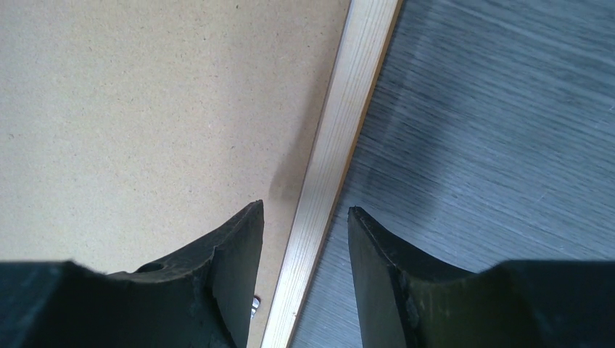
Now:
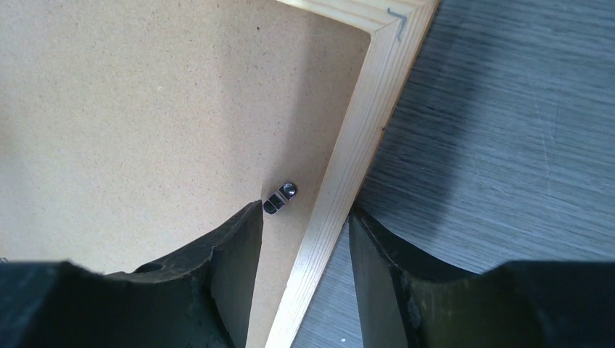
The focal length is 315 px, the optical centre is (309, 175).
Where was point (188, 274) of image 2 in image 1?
on the gripper
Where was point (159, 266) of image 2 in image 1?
on the gripper
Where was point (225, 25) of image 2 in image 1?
out of view
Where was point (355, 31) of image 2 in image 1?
out of view
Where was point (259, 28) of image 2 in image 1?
out of view
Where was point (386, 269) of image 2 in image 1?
on the gripper
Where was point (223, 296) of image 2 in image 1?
on the gripper
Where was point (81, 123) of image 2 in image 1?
out of view
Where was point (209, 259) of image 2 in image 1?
on the gripper
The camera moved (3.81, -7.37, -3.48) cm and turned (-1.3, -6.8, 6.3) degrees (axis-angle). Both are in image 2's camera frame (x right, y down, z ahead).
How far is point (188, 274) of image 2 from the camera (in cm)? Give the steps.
Same point in image 1: it moves with the camera, so can't triangulate
Depth ≈ 6.7 cm
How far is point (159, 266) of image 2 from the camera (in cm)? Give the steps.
Same point in image 1: it moves with the camera, so can't triangulate
Depth ≈ 7.5 cm
